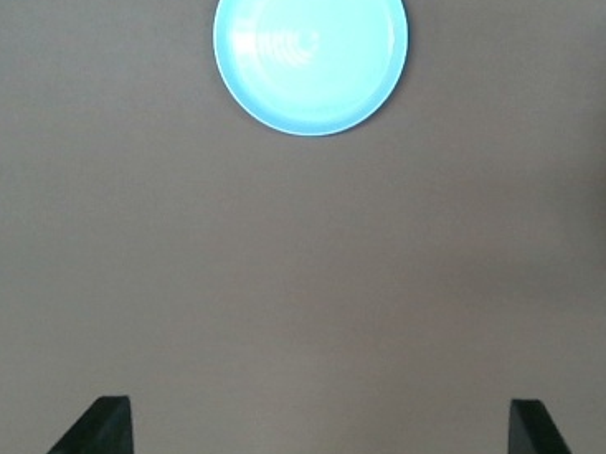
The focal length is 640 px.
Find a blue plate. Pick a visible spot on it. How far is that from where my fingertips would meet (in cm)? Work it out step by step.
Where the fingertips would meet: pixel (320, 435), depth ≈ 16.4 cm
Blue plate: pixel (309, 37), depth ≈ 62.3 cm
Ahead = object depth - fingertip depth = 62.3 - 16.4 = 45.9 cm
Right of the fingertips ≈ -3.9 cm
Down from the fingertips ≈ -21.4 cm
Total distance = sqrt(ahead^2 + right^2 + down^2) = sqrt(45.9^2 + (-3.9)^2 + (-21.4)^2) = 50.8 cm
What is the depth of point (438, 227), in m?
0.650
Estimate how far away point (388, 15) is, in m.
0.612
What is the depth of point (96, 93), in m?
0.640
